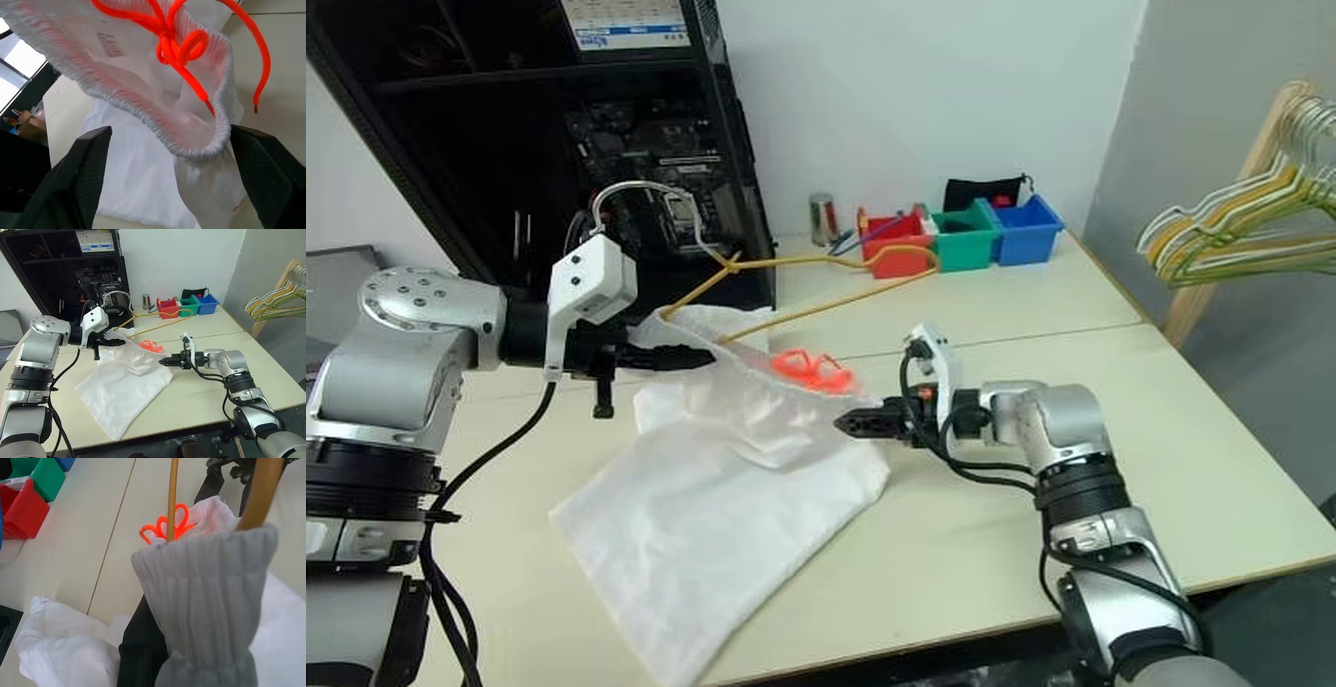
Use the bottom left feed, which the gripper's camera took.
Would you say point (7, 590) or point (228, 600) is farther from the camera? -> point (7, 590)
Would you say the waistband near (210, 596) or point (19, 472) is farther from the camera? -> point (19, 472)
Would you say point (14, 613) or point (48, 529) is farther from the camera? -> point (48, 529)
